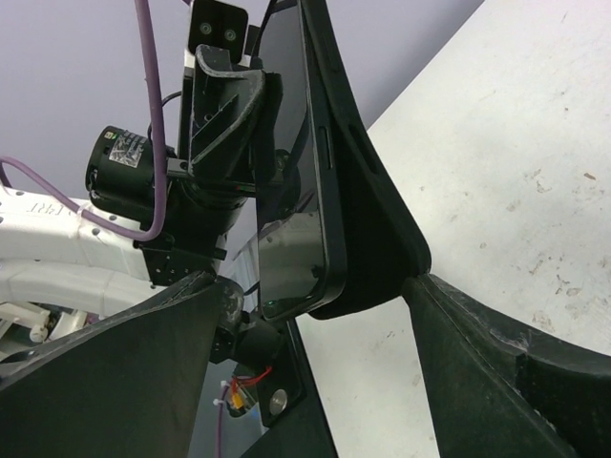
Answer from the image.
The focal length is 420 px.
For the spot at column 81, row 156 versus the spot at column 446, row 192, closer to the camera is the spot at column 446, row 192.
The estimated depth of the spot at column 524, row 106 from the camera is 46.2 centimetres.
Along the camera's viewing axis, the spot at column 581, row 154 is 37.2 centimetres out.
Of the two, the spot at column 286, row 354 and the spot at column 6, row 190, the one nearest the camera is the spot at column 6, row 190.
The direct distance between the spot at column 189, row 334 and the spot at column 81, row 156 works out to 64.8 centimetres.
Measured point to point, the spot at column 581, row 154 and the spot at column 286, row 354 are 39.5 centimetres apart.
